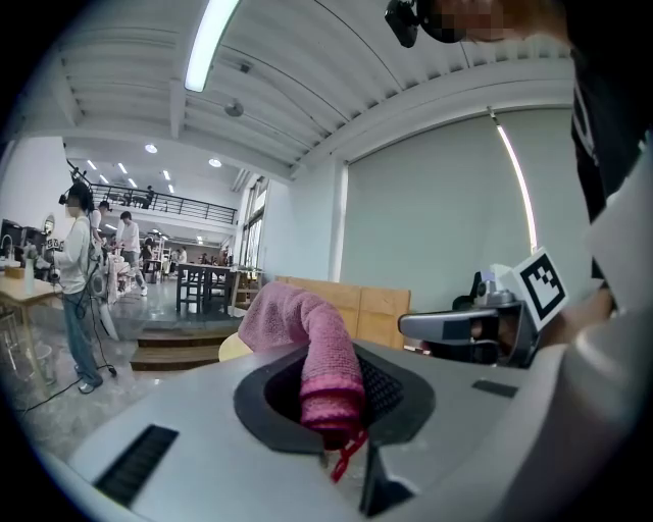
Give me the depth of the spot at pixel (314, 266). Answer in m. Round it. Number only.
1.8
In terms of depth, which comes first from the camera: the spot at pixel (359, 246) or the spot at pixel (224, 310)?
spot at pixel (359, 246)
How far does the camera sit from the spot at pixel (201, 272), in m? Round it. Number only.
2.0
Looking at this photo, is the spot at pixel (436, 146) farther from the camera than the spot at pixel (267, 226)? Reply YES or NO.
NO
Where along the depth axis is the spot at pixel (407, 299), counting from the camera, in m? Round it. Number only.
1.0
How much is the distance from the spot at pixel (436, 146) to the spot at pixel (224, 310), in m? Round it. Number only.
3.5
